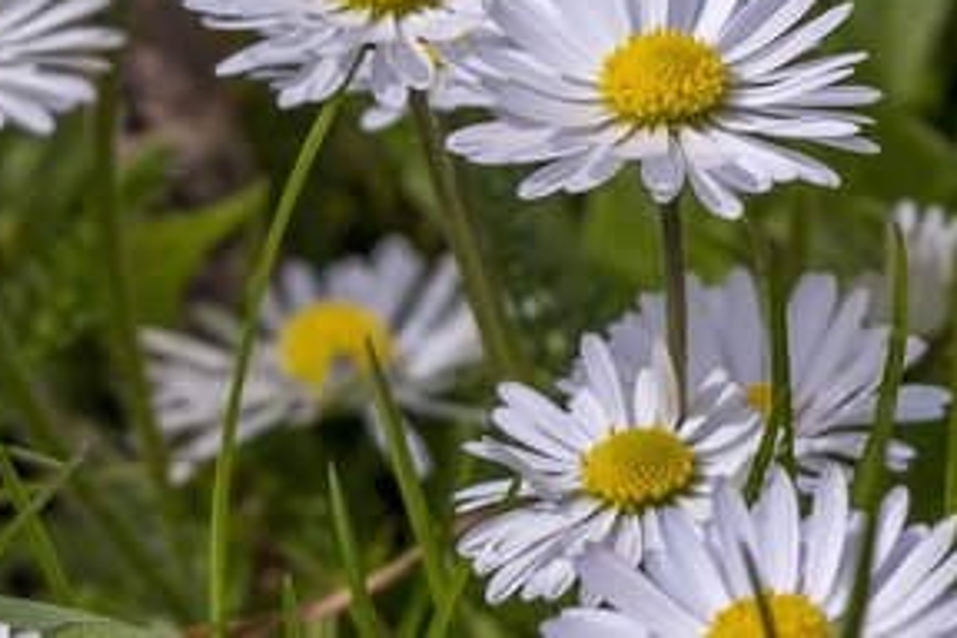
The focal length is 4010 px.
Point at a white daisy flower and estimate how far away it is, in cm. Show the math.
Position in the image: (662, 78)
Edges: (473, 68), (878, 94)
Span in the image = sqrt((878 - 473)**2 + (94 - 68)**2) = 406 px
True span ~ 2.4 cm
Depth = focal length * true span / span in the image = 4010 * 2.4 / 406 = 23.7 cm
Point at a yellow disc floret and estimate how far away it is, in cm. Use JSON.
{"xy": [662, 81], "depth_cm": 23.5}
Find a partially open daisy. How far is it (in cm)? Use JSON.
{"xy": [792, 576], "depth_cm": 21.6}
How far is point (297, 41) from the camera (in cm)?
24.5
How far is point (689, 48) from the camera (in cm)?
23.7
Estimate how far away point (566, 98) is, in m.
0.237
